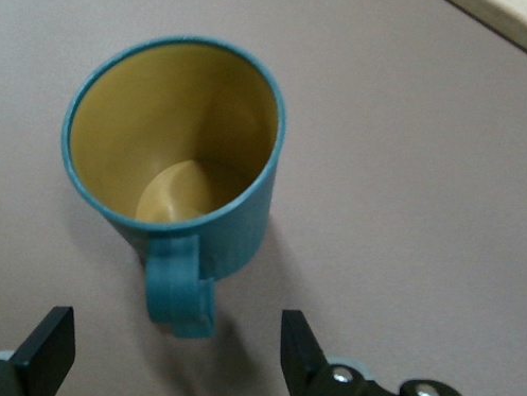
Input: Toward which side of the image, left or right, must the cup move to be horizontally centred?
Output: right
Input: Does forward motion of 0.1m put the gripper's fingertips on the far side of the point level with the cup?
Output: yes
